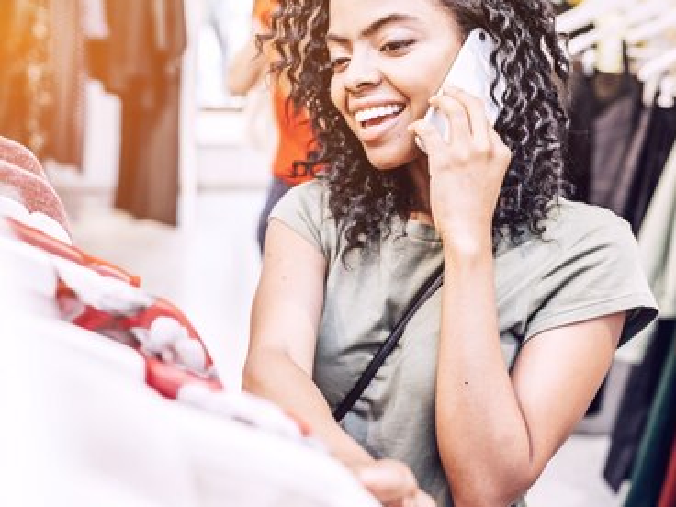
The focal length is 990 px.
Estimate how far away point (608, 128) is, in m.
2.50
